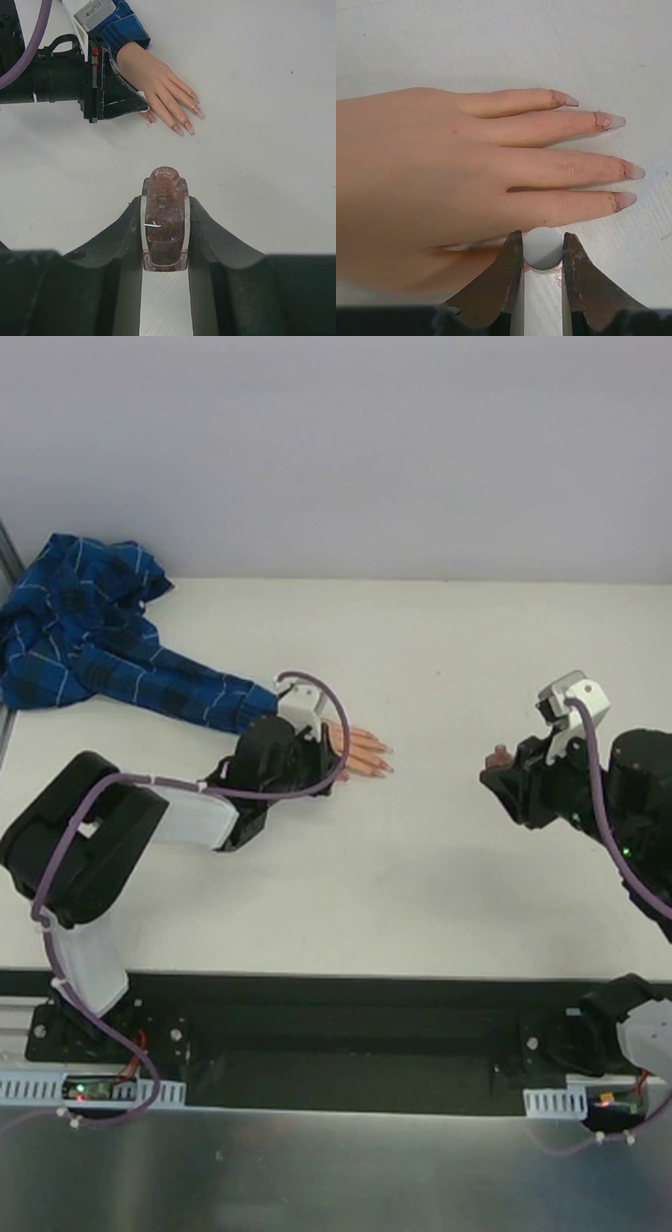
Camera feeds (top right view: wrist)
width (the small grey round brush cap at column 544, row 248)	1.3 cm.
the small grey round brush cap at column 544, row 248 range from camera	12.9 cm.
